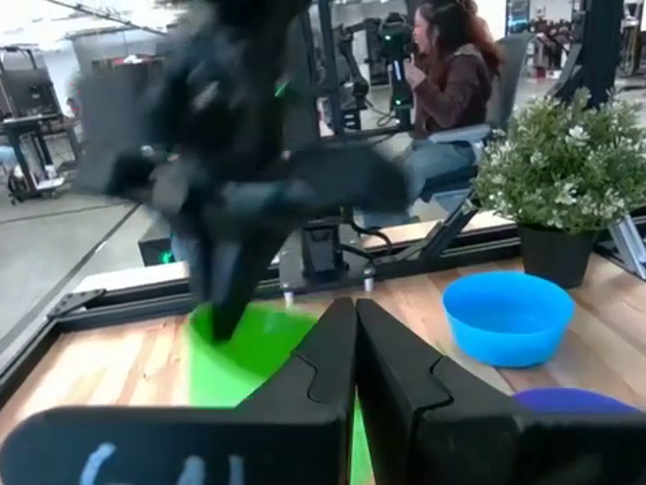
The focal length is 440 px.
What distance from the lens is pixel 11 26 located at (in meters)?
4.032

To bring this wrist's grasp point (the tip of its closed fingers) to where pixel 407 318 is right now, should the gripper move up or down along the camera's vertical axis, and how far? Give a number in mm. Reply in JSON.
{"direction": "down", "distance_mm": 70}

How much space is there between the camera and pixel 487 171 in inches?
19.80

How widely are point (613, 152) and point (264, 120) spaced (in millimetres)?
372

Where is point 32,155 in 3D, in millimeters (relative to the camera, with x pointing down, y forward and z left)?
(-963, 4785, 3222)

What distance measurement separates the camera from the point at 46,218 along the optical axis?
4.785 m

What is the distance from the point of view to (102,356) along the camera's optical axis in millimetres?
524

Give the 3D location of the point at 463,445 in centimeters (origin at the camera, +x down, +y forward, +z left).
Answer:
(2.3, 4.8, -1.6)

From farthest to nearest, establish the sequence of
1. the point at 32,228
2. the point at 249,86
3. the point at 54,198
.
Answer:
the point at 54,198
the point at 32,228
the point at 249,86

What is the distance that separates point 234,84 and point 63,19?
4.947 m

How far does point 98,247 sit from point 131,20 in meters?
2.124

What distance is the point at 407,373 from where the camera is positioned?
6.8 centimetres

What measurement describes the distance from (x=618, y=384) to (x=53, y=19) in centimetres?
510.1

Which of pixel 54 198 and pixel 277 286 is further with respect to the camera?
pixel 54 198

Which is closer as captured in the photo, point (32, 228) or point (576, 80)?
point (576, 80)

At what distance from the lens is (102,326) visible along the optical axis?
1.936 ft

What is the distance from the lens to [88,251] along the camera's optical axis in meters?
3.697

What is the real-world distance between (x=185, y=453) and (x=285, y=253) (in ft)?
2.027

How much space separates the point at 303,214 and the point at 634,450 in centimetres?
16.2

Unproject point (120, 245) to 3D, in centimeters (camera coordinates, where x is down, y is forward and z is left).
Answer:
(3.0, 368.2, 172.3)

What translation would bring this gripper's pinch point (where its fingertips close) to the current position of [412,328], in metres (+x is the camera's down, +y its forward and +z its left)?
(0.077, 0.386, -0.092)

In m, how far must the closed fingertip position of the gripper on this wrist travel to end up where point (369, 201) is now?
0.084

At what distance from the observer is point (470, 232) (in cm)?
67.0

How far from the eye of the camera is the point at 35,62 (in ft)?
14.472

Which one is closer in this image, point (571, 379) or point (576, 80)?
point (571, 379)

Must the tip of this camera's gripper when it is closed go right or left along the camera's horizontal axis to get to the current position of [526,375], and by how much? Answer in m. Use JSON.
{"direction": "right", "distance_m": 0.178}

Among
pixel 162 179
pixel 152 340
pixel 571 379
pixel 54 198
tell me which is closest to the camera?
pixel 162 179
